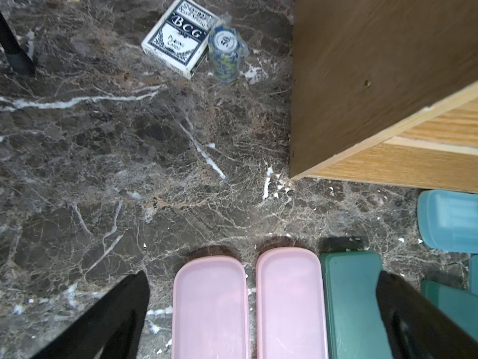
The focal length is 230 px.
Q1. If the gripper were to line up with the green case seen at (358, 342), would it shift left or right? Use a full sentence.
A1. With the gripper as reference, the green case seen at (358, 342) sits to the right.

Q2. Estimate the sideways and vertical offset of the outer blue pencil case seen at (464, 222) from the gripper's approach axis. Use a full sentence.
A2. It's 26.5 cm right and 12.6 cm down in the gripper's frame.

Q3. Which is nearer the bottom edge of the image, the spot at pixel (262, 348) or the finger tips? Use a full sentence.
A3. The spot at pixel (262, 348) is closer to the bottom edge than the finger tips.

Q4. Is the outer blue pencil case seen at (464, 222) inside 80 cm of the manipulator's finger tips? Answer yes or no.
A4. yes

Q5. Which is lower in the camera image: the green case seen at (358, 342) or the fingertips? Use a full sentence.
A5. In the camera image, the green case seen at (358, 342) appears lower than the fingertips.

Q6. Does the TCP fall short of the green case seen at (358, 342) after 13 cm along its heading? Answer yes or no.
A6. no

